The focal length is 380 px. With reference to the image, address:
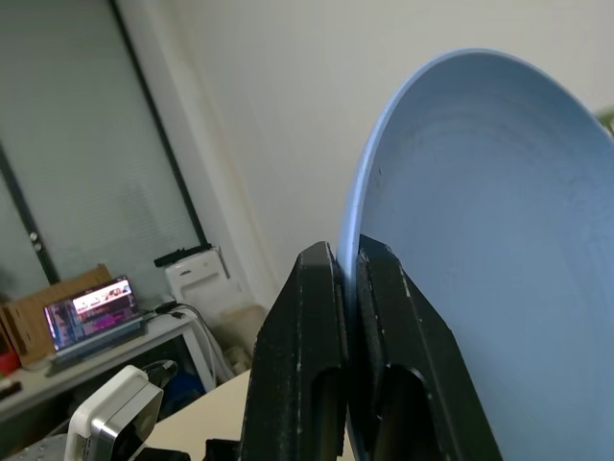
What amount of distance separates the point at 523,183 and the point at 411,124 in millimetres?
76

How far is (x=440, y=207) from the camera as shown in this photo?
0.137 m

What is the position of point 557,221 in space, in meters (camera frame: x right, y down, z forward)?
(0.119, -0.004, 0.174)

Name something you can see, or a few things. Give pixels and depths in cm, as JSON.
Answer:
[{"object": "blue plate", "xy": [499, 241], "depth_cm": 15.5}]

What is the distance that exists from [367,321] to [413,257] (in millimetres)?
62

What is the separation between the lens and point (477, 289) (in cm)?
14.0

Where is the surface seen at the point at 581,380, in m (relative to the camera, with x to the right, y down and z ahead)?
(0.112, 0.060, 0.150)

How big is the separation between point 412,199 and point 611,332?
11.7 cm

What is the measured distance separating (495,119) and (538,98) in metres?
0.024

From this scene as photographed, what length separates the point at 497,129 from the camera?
0.507ft

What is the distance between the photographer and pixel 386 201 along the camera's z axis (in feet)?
0.388

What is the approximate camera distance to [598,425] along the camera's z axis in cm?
14.3

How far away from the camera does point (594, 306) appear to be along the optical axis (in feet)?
0.546

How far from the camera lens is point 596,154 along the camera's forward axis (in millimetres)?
168

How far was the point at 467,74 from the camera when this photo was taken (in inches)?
5.30
